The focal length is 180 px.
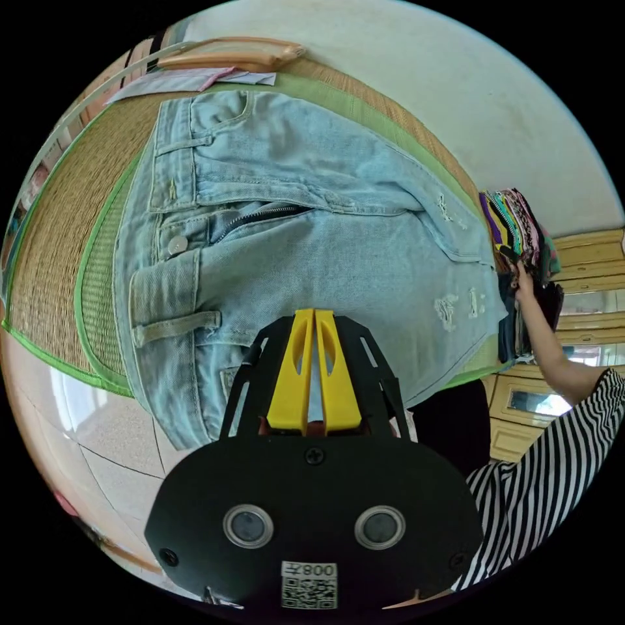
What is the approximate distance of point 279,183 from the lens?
181mm

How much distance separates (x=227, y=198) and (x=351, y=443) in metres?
0.223

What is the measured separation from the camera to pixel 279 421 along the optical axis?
0.062 m

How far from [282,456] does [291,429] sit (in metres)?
0.015

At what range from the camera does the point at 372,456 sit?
0.046m

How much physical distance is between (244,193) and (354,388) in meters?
0.209

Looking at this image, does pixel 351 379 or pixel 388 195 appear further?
pixel 388 195

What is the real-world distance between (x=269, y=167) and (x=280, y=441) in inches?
10.44

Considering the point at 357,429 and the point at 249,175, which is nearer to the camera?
the point at 357,429

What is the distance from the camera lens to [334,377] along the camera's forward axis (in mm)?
78

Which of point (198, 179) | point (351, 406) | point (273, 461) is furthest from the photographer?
point (198, 179)

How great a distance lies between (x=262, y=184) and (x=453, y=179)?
2.590ft

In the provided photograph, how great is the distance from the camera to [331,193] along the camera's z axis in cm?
21.0

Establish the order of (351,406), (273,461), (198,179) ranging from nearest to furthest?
(273,461) → (351,406) → (198,179)

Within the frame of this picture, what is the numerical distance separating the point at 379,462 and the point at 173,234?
22.5 centimetres

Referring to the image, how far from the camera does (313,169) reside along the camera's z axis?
201 millimetres

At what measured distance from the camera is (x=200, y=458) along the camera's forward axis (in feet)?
0.139

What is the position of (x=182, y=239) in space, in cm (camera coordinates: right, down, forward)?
(-12.9, -7.7, 14.0)

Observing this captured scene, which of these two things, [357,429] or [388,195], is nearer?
[357,429]

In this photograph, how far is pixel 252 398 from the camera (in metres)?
0.069

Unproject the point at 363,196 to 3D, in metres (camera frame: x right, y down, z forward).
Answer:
(0.070, -0.180, 0.230)

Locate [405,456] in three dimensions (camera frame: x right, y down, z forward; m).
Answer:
(0.029, 0.044, 0.045)

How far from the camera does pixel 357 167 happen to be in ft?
0.767
